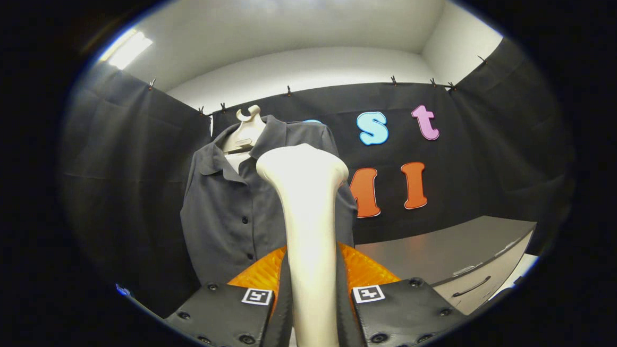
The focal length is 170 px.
Q: how far between the grey table located at (447,251) and the dark grey button-up shirt located at (224,209)
Answer in inches. A rough figure will do.
A: 23 in.
Q: Tell me the distance from the camera to pixel (181,88). Answer in inches. A rough figure will do.
A: 83 in.
Q: If you measured from the camera, would pixel (381,123) or the cream-white garment steamer located at (310,225) be closer?
A: The cream-white garment steamer located at (310,225).
